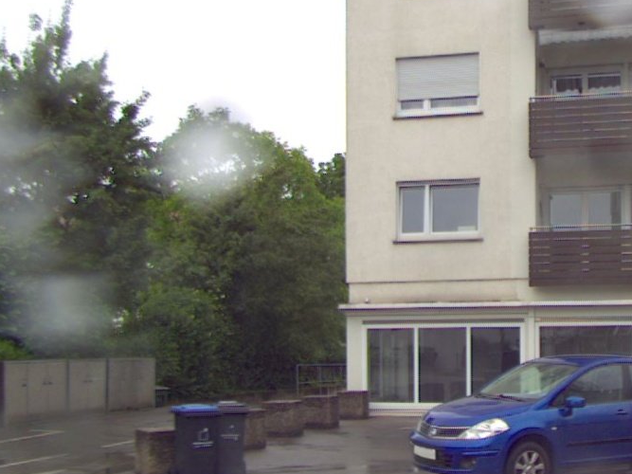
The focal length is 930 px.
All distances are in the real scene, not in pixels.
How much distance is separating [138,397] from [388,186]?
801 cm

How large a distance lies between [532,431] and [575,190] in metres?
12.4

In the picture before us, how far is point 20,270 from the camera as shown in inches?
859

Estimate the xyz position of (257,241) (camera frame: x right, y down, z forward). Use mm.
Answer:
(-1880, 159, 31900)

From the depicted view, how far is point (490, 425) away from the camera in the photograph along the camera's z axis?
9943mm

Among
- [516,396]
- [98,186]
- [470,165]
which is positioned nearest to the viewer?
[516,396]

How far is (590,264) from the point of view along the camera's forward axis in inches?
774

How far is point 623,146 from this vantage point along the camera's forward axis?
66.6 ft

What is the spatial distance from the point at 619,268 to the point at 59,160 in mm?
13352

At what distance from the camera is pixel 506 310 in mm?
20503

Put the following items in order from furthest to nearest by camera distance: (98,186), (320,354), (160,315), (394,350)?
(320,354), (160,315), (394,350), (98,186)

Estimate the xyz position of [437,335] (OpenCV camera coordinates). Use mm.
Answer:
(3927, 3048, 29842)

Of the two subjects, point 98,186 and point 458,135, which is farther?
point 98,186

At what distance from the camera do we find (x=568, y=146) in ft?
66.0

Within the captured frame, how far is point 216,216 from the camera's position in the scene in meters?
32.7

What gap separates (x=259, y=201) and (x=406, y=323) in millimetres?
10940

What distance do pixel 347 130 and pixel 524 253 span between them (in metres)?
5.07

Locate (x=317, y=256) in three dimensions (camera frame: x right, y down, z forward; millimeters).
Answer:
(116, 729, 35255)

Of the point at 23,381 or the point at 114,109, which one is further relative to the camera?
the point at 114,109

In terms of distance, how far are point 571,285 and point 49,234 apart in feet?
39.9

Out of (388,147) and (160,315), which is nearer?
(388,147)

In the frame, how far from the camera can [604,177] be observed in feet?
70.7

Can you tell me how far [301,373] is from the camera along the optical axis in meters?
37.5
